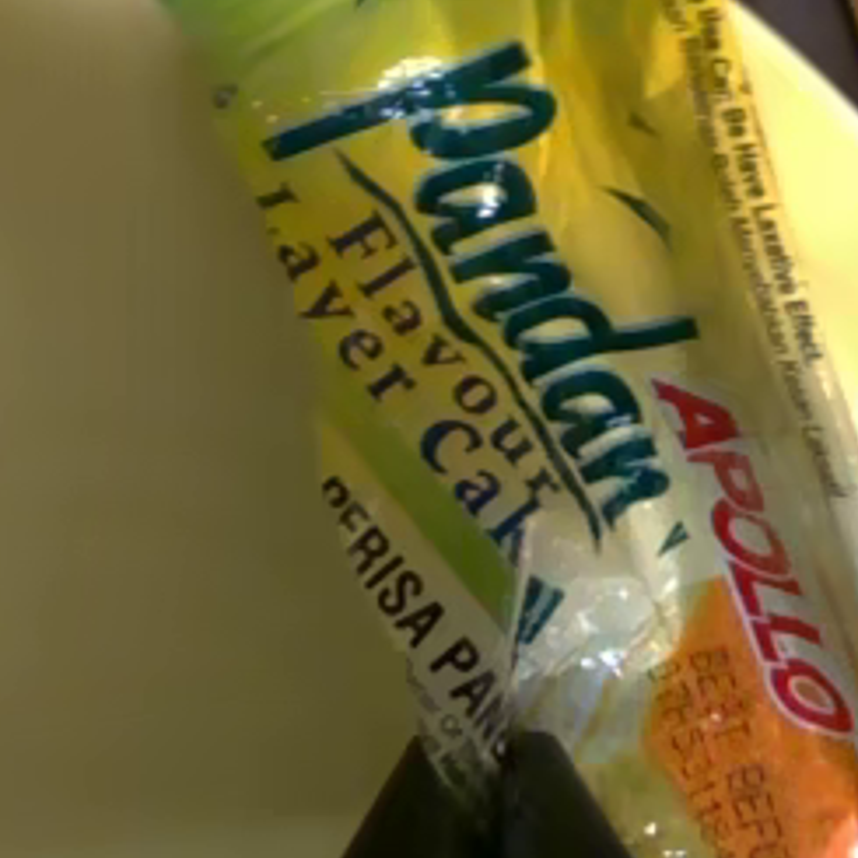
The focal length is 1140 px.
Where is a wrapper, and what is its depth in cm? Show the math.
Pixel: (450, 5)
Edges: (340, 538), (830, 370)
Apparent size = √((830 − 340)² + (538 − 370)²) = 518 px
Actual size ≈ 4.3 cm
Depth = focal length × actual size / apparent size = 1140 × 4.3 / 518 = 9.5 cm
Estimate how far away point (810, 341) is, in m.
0.092
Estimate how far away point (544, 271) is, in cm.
9.3
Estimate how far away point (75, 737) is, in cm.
9.6
